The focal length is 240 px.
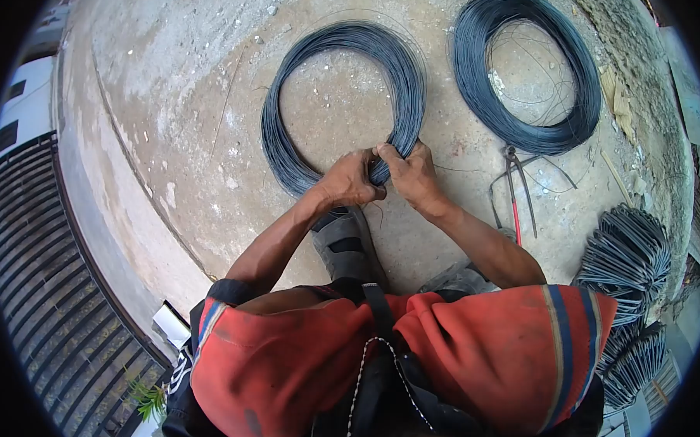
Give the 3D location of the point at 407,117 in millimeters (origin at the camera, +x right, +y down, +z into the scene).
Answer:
(76, -136, 295)

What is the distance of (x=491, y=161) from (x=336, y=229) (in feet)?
1.030

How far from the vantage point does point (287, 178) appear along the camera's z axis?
417 mm

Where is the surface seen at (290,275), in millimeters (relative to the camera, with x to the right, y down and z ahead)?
(-148, 141, 571)

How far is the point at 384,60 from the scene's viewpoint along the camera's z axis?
0.959 ft

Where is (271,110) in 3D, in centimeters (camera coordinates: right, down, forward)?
(-15.0, -20.3, 40.5)

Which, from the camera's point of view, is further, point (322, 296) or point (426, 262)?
point (426, 262)

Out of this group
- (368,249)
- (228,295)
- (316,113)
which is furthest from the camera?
(368,249)

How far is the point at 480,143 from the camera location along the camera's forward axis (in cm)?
36.9

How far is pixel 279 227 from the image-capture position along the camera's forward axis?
0.312 m

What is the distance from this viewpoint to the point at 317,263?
1.768 feet

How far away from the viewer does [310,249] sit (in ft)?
1.739

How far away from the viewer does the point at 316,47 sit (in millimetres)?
338

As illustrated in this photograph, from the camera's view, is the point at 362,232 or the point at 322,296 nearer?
the point at 322,296

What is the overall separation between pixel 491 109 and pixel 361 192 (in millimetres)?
265

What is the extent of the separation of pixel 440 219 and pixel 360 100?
253 millimetres

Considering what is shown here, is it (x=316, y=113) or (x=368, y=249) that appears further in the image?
(x=368, y=249)

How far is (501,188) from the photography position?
387 millimetres

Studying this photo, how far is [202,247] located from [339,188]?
1.822 ft

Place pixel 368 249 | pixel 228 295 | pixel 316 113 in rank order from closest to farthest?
pixel 228 295 → pixel 316 113 → pixel 368 249

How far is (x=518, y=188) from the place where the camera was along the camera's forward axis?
14.82 inches

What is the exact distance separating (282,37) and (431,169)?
1.276 ft

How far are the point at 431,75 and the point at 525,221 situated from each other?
13.43 inches
